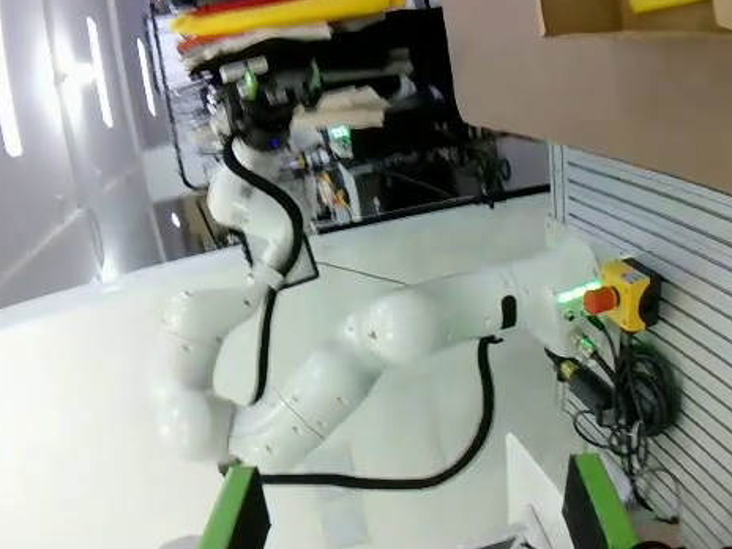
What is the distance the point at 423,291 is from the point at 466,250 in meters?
0.38

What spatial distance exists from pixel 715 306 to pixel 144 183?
21.117 feet

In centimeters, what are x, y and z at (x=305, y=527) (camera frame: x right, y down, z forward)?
(-25.9, 102.2, 215.4)

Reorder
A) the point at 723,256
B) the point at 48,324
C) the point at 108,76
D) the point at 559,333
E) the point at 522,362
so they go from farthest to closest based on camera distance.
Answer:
the point at 108,76 → the point at 48,324 → the point at 522,362 → the point at 559,333 → the point at 723,256

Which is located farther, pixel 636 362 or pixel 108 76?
pixel 108 76

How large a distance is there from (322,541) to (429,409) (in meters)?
1.04

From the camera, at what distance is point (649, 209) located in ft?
2.34

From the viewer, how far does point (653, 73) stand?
1.500ft

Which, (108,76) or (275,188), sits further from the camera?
(108,76)

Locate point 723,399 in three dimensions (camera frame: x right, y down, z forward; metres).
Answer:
(0.456, 0.156, 0.617)

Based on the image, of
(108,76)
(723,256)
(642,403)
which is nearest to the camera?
(723,256)

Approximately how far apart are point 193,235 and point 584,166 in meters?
6.36

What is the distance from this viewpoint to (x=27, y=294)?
2.74 metres

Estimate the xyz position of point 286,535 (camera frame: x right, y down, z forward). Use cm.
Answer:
(-33.9, 106.0, 215.2)

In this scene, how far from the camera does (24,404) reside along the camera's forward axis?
1.68m

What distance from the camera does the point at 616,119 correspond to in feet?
1.76

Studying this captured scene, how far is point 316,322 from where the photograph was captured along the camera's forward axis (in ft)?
3.68

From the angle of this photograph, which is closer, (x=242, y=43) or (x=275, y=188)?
(x=275, y=188)

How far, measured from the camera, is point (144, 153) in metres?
6.23

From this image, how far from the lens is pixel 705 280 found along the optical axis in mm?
622

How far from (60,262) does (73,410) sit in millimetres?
1956

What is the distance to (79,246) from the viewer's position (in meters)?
3.72

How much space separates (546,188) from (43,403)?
1682mm
